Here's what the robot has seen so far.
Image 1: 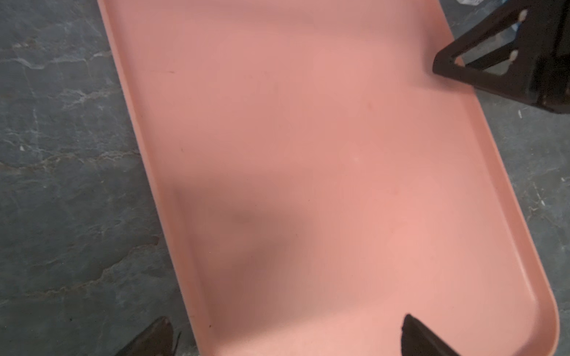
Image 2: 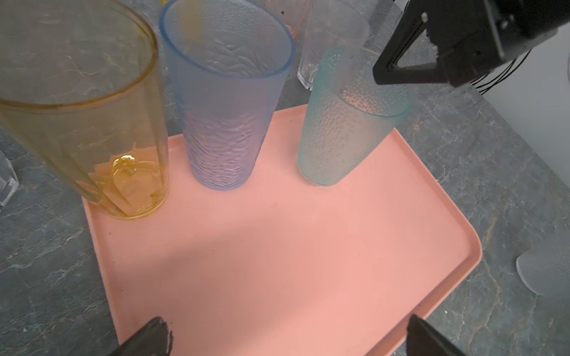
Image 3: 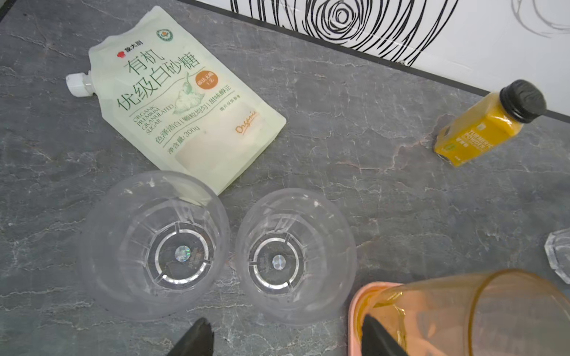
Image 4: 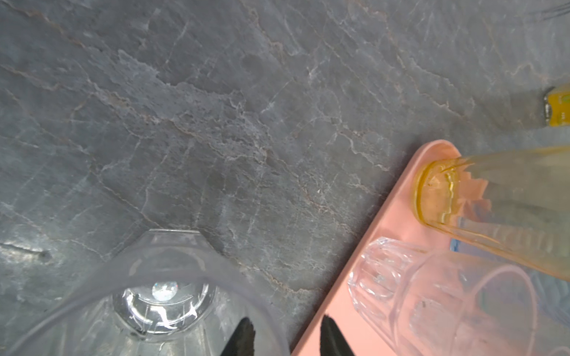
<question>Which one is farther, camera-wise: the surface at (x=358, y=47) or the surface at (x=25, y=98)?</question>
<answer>My answer is the surface at (x=358, y=47).</answer>
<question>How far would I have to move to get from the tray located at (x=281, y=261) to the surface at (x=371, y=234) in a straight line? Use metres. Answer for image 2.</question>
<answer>0.11 m</answer>
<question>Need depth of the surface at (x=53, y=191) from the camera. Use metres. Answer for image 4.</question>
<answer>0.13 m.</answer>
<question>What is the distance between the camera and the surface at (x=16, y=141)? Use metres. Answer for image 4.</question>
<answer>Close to 0.12 m.</answer>
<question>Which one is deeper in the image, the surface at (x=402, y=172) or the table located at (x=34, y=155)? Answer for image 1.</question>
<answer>It would be the surface at (x=402, y=172).</answer>
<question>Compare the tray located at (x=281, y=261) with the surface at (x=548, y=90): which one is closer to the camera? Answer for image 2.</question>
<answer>That's the tray located at (x=281, y=261).</answer>
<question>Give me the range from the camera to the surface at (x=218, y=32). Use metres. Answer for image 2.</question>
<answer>Maybe 0.19 m.</answer>
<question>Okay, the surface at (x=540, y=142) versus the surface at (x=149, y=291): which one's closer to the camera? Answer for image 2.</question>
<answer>The nearer one is the surface at (x=149, y=291).</answer>
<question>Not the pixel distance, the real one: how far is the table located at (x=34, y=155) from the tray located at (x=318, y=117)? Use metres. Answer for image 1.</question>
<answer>Somewhere around 0.16 m.</answer>
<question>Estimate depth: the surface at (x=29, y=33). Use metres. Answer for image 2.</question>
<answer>It's about 0.13 m away.</answer>
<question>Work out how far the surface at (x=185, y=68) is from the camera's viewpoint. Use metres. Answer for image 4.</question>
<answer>The surface at (x=185, y=68) sits about 0.15 m away.</answer>
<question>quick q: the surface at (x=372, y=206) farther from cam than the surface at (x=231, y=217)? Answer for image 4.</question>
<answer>Yes</answer>
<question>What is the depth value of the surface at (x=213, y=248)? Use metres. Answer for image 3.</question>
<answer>Around 0.23 m.</answer>
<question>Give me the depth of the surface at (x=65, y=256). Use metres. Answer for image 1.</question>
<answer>It's 0.12 m away.</answer>
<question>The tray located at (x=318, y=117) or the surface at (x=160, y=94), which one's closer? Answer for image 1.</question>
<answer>Going with the surface at (x=160, y=94).</answer>
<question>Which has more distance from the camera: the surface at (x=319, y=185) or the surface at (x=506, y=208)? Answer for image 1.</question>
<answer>My answer is the surface at (x=506, y=208).</answer>
